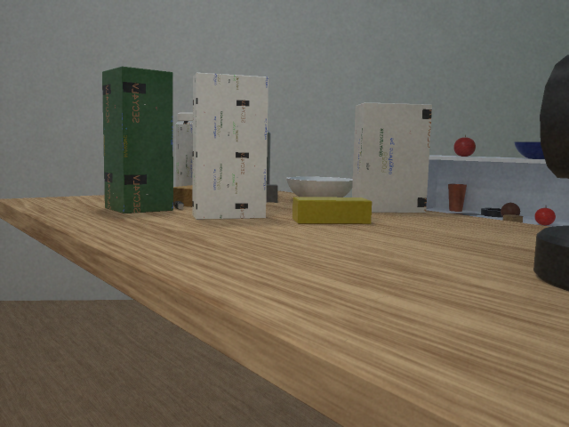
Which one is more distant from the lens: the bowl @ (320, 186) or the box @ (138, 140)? The bowl lies farther out.
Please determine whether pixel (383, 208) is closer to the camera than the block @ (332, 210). nope
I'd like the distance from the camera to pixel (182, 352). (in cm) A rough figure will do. About 242 centimetres.
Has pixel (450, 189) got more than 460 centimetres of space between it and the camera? nope
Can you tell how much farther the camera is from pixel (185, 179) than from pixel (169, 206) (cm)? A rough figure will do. 18 centimetres, approximately.
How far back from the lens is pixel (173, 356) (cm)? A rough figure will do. Depth: 238 centimetres.
